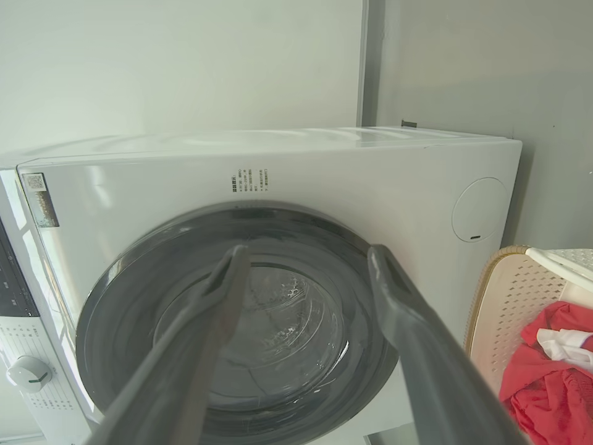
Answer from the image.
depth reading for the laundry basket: 0.407 meters
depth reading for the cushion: cushion not visible
